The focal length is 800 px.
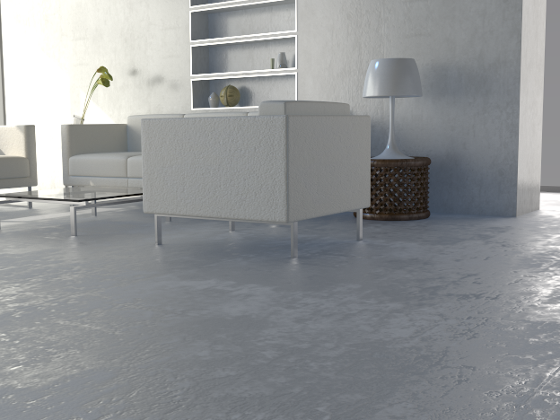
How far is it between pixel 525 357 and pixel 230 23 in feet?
15.0

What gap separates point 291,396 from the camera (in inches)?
63.8

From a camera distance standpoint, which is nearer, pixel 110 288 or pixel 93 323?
pixel 93 323

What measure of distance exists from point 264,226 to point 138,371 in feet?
8.71

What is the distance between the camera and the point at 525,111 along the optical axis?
4.82 meters

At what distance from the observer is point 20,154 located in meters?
5.60

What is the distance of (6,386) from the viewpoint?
5.47ft

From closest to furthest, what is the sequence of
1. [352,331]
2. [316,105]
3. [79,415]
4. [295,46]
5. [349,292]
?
[79,415]
[352,331]
[349,292]
[316,105]
[295,46]

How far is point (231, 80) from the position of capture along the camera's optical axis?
239 inches

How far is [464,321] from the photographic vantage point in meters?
2.25

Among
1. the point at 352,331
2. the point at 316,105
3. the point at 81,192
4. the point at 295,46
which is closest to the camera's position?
the point at 352,331

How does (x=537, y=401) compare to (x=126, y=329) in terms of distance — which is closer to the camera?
(x=537, y=401)

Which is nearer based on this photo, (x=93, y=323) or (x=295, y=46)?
(x=93, y=323)

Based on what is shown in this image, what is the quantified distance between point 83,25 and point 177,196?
3.56 m

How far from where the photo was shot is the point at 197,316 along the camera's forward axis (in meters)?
2.31

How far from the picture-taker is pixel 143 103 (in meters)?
6.28

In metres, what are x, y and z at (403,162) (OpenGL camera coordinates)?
(0.70, 0.27, -4.59)

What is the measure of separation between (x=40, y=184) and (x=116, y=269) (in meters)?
4.26

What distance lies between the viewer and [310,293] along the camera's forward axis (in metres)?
2.63

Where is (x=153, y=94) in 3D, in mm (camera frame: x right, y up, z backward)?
(-998, 906, -6218)

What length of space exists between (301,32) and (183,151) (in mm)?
2229

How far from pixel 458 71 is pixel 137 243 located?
2301 mm

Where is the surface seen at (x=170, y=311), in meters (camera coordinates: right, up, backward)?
(-0.33, -0.31, -2.36)
